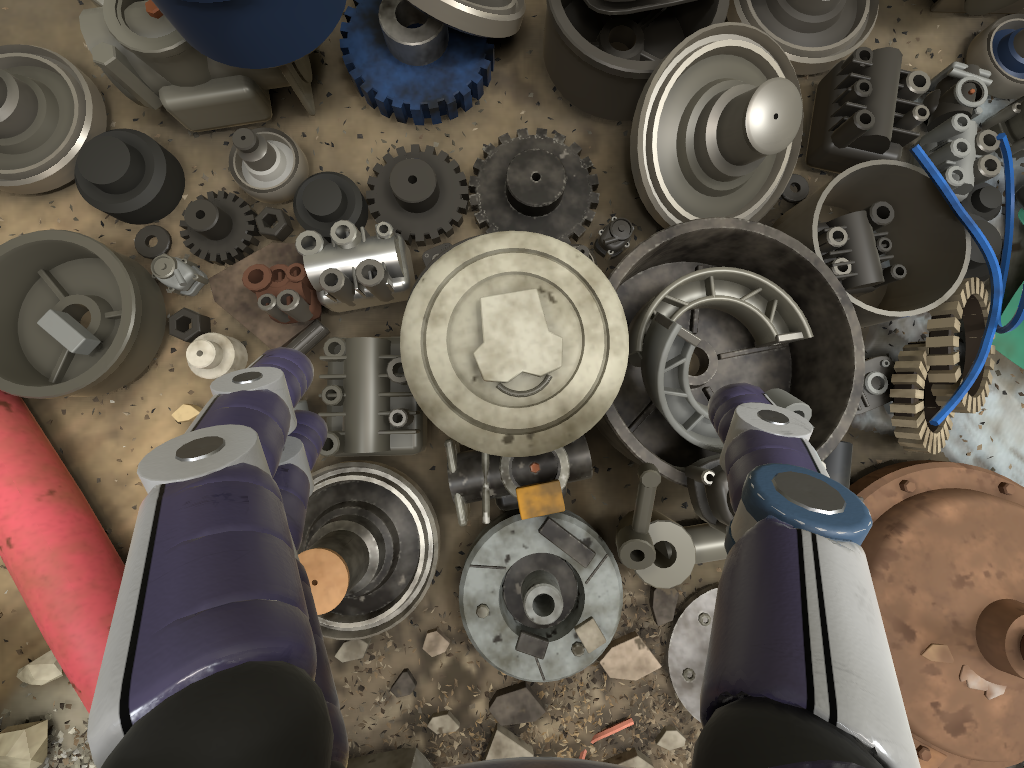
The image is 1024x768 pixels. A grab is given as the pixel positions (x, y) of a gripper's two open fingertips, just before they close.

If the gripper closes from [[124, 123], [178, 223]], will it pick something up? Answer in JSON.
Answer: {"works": true}

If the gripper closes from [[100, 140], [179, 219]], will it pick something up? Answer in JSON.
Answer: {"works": true}

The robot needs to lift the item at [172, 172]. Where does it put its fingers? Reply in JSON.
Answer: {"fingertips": [[74, 198], [195, 158]]}

